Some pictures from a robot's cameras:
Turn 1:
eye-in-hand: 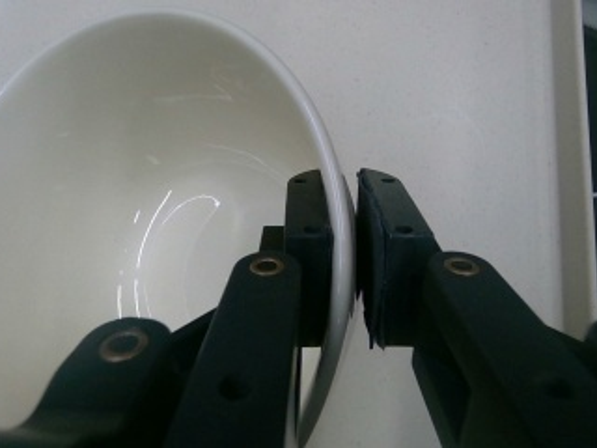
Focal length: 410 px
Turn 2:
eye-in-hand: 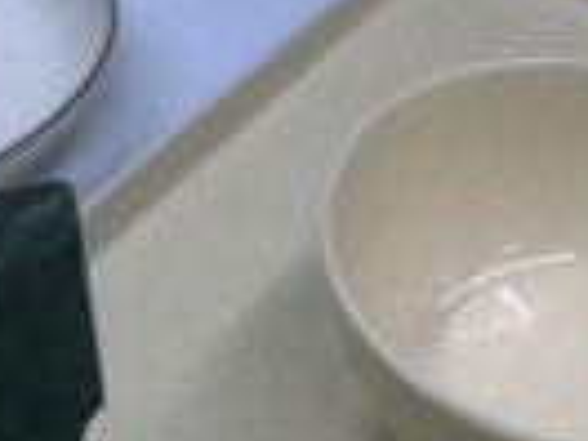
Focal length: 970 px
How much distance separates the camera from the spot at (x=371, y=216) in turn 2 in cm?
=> 23.7 centimetres.
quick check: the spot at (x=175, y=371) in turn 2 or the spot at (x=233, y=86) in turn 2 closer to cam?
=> The spot at (x=175, y=371) in turn 2.
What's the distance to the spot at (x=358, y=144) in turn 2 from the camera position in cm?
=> 22.5 centimetres.
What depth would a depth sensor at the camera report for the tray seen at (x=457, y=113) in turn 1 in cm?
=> 16.7 centimetres.
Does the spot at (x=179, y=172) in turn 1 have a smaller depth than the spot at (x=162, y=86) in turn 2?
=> Yes.
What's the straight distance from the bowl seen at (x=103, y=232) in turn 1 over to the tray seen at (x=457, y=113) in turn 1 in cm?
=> 14.4 centimetres.
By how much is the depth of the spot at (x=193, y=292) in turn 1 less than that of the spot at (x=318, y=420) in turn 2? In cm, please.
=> 10.7 centimetres.
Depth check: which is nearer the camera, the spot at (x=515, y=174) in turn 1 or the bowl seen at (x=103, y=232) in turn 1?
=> The bowl seen at (x=103, y=232) in turn 1.
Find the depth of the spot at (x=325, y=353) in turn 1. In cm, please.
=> 7.8 centimetres.
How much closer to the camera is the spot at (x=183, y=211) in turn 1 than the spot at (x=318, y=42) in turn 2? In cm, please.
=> 21.3 centimetres.
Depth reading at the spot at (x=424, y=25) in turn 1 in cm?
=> 17.5 centimetres.
